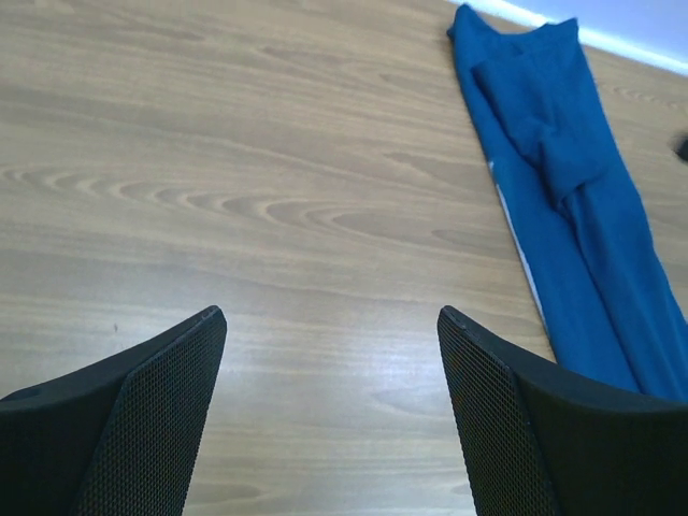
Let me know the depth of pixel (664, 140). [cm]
About 53.1 cm.
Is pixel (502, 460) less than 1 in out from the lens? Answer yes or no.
No.
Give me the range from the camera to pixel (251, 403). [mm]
About 304 mm.
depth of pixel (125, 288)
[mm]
About 304 mm.
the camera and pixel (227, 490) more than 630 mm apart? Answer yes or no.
No.
